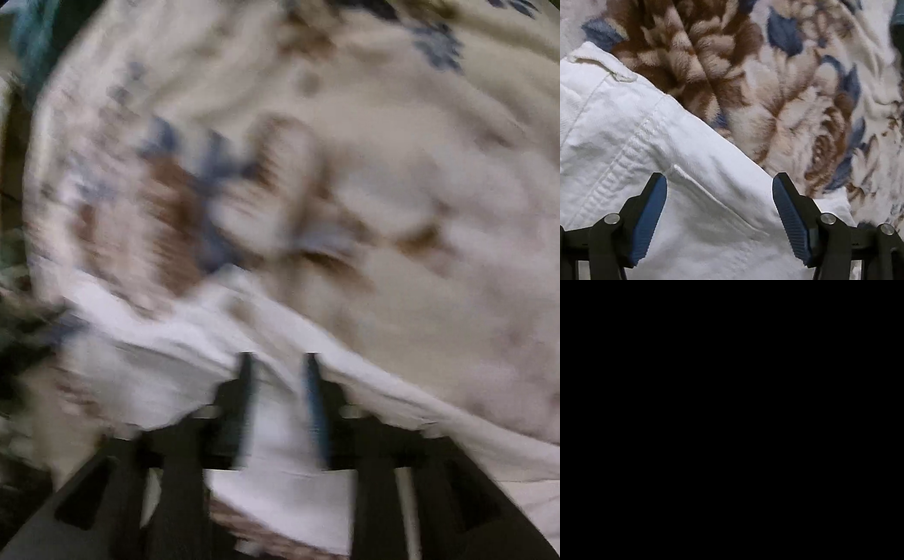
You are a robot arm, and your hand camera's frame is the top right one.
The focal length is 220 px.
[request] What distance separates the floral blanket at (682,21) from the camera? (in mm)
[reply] The camera is 132 millimetres from the floral blanket at (682,21).
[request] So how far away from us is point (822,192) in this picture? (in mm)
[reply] 237 millimetres, roughly.
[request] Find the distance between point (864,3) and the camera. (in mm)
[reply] Maybe 196 millimetres.
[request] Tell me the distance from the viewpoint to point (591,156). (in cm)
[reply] 10.9 centimetres from the camera.
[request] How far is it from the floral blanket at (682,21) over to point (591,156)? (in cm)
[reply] Best guess: 10.9 centimetres.
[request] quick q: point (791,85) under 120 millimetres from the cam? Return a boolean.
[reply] false
